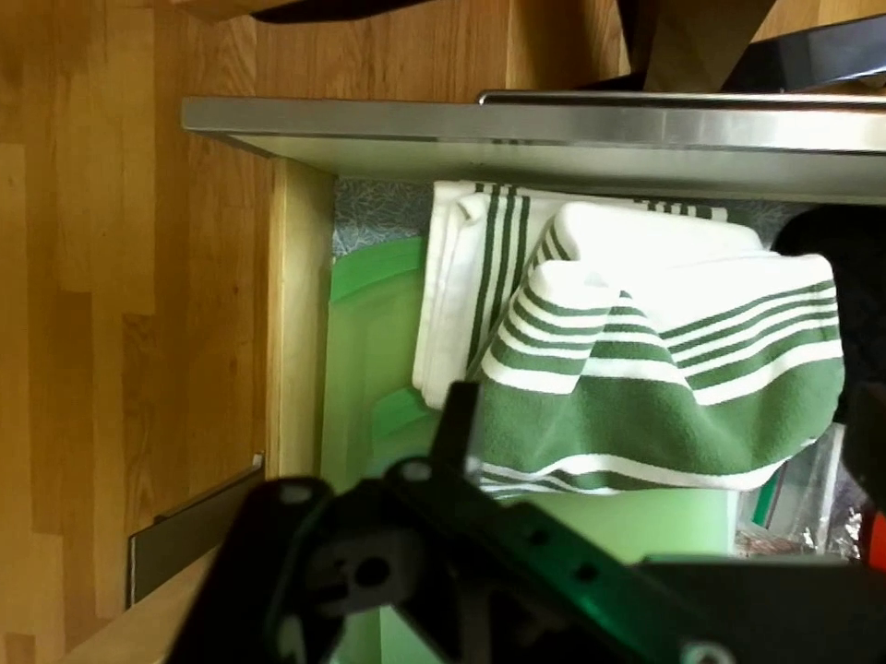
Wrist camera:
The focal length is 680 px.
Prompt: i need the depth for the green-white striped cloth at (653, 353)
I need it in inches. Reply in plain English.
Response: The scene depth at the green-white striped cloth at (653, 353) is 17.1 in.

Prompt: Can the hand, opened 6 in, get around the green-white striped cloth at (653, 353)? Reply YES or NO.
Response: NO.

